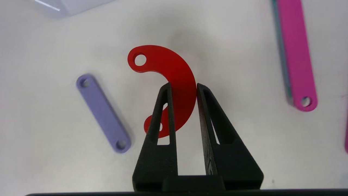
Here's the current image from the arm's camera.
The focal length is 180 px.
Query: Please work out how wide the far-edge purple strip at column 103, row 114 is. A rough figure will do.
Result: 0.02m
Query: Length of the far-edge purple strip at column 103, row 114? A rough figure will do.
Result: 0.09m
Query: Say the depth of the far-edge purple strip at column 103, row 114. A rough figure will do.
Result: 0.18m
